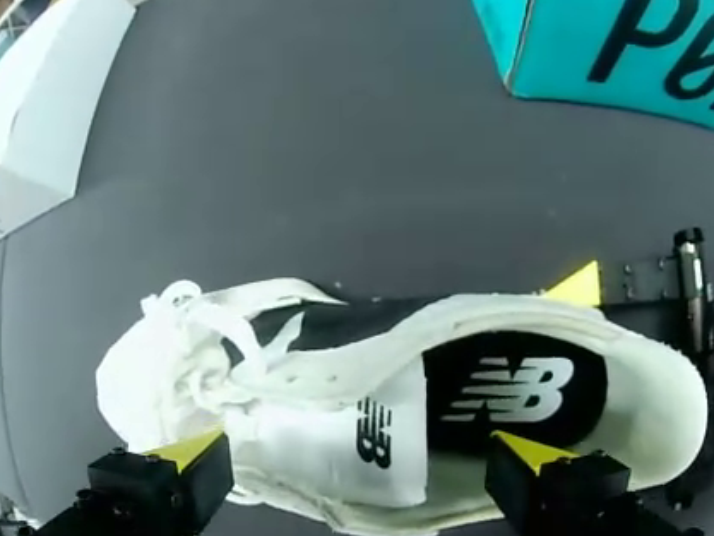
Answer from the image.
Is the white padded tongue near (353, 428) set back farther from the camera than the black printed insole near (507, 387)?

nope

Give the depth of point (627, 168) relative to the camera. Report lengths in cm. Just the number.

19

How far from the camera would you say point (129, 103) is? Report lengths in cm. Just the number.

28

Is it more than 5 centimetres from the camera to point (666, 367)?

yep

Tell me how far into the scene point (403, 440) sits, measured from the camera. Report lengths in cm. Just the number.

10

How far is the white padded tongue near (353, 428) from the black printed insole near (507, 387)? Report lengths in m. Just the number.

0.08

